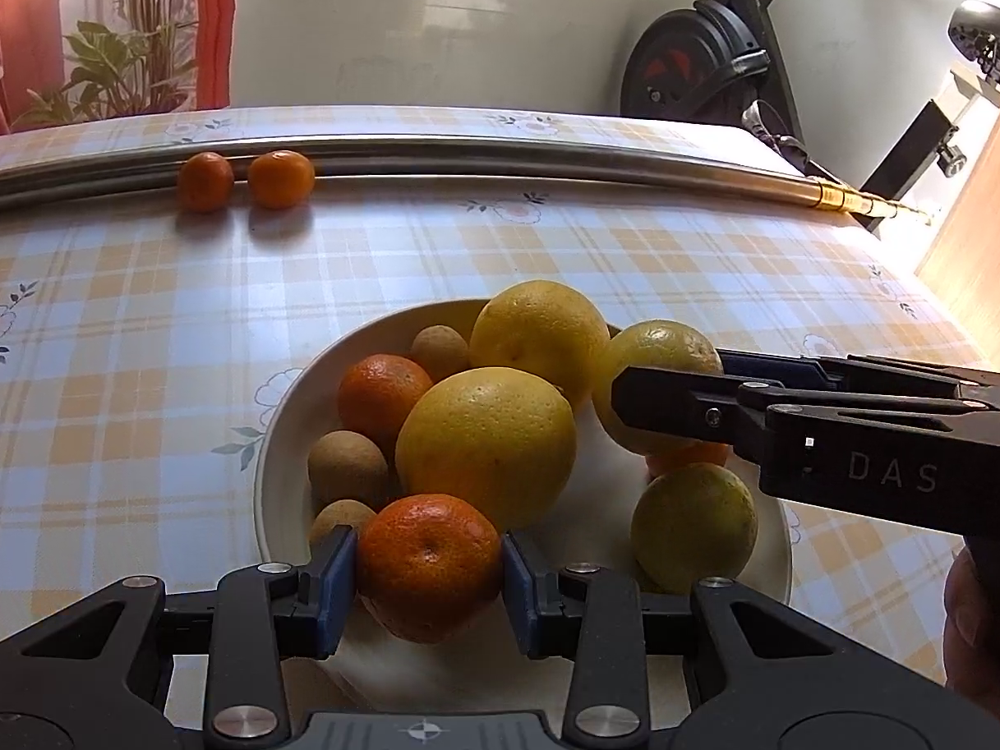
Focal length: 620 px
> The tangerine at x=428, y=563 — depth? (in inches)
Roughly 5.0 inches from the viewpoint.
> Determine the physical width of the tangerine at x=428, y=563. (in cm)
Something like 3.3 centimetres.
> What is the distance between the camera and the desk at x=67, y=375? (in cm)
Maybe 24.5 centimetres.
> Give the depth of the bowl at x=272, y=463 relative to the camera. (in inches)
7.9 inches, roughly.
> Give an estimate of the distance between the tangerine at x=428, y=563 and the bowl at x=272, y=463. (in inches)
I get 3.6 inches.
